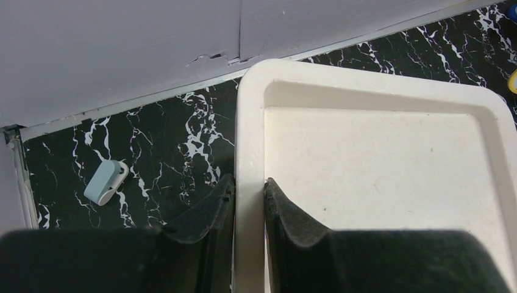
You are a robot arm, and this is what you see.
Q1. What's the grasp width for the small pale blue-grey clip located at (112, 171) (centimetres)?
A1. 3.8 centimetres

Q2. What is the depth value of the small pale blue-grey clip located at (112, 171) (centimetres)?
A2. 36.1 centimetres

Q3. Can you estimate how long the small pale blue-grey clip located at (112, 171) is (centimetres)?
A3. 6.3 centimetres

